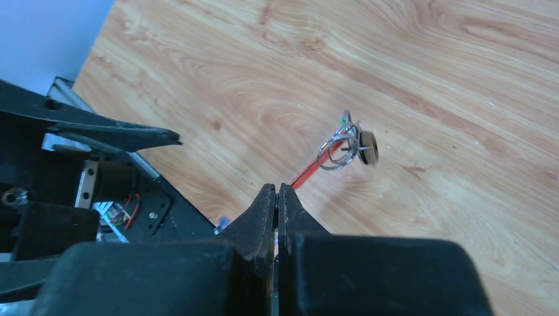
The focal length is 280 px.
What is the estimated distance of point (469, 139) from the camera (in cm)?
28.1

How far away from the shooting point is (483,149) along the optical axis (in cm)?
27.5

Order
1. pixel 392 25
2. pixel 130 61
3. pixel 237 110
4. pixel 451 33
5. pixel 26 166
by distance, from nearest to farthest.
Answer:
pixel 26 166
pixel 451 33
pixel 392 25
pixel 237 110
pixel 130 61

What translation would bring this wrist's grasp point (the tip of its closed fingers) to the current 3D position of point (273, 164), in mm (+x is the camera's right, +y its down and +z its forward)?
(2, -8, 214)

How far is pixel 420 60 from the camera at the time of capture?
306 mm

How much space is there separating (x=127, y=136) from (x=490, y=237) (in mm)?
330

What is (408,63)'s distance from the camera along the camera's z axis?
311 mm

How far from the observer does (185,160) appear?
422mm

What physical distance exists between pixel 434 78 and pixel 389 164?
104mm

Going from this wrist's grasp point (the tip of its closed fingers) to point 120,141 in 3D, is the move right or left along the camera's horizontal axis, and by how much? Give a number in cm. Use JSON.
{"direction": "left", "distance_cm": 11.0}

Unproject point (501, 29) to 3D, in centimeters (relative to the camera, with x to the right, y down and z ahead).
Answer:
(22.4, -12.7, 27.9)

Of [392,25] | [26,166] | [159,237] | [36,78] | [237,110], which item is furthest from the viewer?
[36,78]

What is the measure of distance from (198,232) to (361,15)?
353 mm

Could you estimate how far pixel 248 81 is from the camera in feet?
1.285

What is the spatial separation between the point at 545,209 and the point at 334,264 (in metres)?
0.325

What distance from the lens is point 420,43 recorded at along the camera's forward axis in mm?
308

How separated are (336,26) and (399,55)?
0.086 meters

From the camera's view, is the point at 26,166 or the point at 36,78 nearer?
the point at 26,166

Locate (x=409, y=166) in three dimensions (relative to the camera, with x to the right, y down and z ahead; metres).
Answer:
(0.142, 0.011, 0.300)

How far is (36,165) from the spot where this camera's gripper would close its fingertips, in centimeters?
16.6

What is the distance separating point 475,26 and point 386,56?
0.089m

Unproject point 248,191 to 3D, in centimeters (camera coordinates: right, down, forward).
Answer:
(-3.8, 4.7, 37.4)

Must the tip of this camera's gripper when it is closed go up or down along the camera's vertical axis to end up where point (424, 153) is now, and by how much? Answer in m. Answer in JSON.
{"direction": "up", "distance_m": 0.021}

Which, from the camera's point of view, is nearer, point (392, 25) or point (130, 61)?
point (392, 25)

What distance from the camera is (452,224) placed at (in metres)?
0.280

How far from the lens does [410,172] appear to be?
0.983ft

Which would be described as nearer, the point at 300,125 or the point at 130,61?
the point at 300,125
